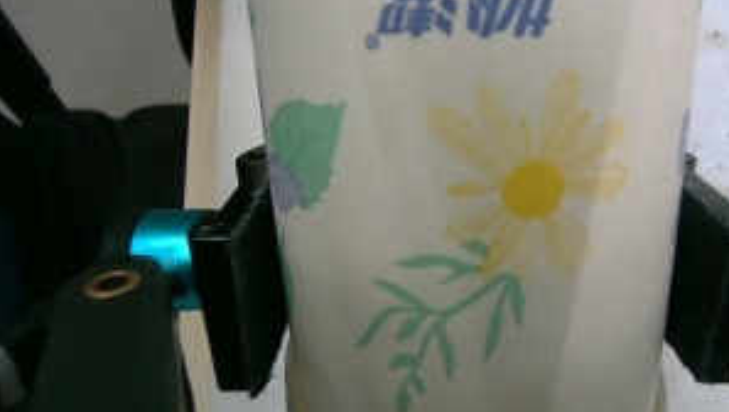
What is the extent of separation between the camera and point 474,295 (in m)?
0.068

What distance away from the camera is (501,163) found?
6.3cm

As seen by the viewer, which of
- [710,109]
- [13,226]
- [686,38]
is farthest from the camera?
[13,226]

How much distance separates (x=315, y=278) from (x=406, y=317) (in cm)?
1.4

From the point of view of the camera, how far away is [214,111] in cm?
21.9

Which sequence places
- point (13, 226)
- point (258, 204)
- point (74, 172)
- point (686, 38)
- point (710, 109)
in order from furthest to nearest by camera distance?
point (74, 172) > point (13, 226) > point (710, 109) > point (258, 204) > point (686, 38)

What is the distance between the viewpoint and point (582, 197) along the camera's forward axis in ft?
0.211

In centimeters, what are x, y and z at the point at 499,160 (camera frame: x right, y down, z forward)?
(1.6, -0.5, 6.3)

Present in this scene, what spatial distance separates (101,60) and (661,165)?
1133mm

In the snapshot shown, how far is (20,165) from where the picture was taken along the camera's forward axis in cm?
31.1

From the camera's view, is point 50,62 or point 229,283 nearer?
point 229,283

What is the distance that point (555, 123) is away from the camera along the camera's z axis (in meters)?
0.061

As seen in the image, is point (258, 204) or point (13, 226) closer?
point (258, 204)

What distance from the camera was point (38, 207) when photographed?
11.93 inches

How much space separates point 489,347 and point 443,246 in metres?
0.016

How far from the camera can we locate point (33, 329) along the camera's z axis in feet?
0.239

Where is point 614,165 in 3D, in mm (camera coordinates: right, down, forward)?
(31, -5, 64)

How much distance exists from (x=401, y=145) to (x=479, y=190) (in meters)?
0.011

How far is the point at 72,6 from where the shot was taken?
1.106 m

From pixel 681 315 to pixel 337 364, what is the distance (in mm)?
56

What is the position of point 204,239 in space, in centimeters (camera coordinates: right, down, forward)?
(-2.3, 0.5, 8.0)

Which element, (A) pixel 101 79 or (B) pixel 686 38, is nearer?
(B) pixel 686 38

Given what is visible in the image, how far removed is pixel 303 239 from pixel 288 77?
0.022 meters
